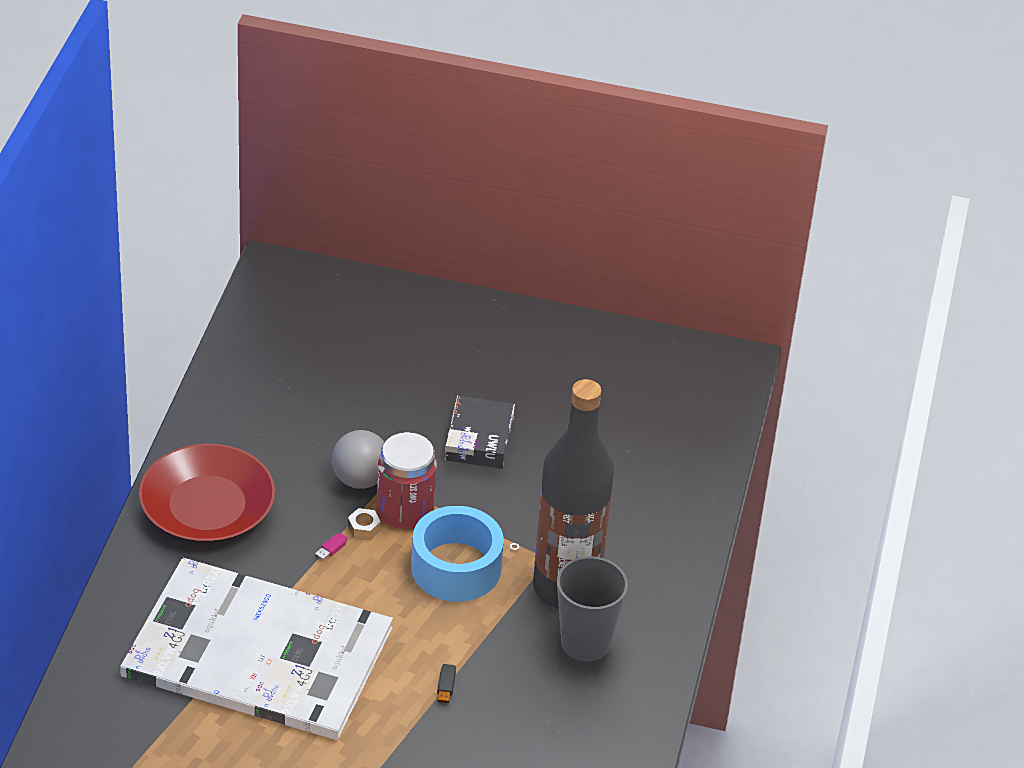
Are the camera and the book at pixel x=258, y=648 separated by more than 6 feet?
=> Yes.
How far into the scene is the bottle at pixel x=573, y=494, counting from the camera?
=> Around 10.1 feet.
Identify whichever of the cup at pixel x=589, y=605 and the spot at pixel x=865, y=303 lies farther from the camera.
=> The spot at pixel x=865, y=303.
